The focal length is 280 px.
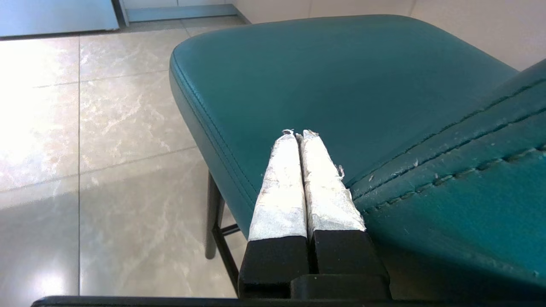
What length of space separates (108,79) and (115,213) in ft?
2.567

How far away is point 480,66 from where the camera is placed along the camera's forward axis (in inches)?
15.18

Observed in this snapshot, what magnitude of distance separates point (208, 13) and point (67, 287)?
1778 mm

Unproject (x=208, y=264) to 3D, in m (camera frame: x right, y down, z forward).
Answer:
(-0.176, 0.292, 0.750)

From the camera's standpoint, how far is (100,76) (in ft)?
4.329

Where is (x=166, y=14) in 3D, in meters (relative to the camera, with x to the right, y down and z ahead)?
(-0.689, -0.921, 1.775)

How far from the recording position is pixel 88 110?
113.9 centimetres

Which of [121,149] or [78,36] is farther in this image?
[78,36]

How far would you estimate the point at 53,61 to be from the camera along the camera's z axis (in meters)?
1.366

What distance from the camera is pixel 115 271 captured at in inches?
28.00

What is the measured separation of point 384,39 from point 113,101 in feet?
3.839

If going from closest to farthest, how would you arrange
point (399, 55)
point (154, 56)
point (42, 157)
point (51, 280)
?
point (399, 55) < point (51, 280) < point (42, 157) < point (154, 56)

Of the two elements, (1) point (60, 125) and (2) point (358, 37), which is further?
(1) point (60, 125)

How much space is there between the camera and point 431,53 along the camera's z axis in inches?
15.22

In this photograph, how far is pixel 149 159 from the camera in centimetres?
98.6

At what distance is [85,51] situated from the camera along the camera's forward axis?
146.2 cm

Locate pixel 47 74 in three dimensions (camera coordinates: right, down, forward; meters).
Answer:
(-1.054, -0.385, 1.281)

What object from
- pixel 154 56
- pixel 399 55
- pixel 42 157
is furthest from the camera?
pixel 154 56

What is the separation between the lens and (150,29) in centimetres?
172.0

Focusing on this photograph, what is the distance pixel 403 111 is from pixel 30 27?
1.954m

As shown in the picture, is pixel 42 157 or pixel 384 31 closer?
pixel 384 31

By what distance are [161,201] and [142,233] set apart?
116 millimetres

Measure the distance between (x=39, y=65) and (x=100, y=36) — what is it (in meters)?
0.398
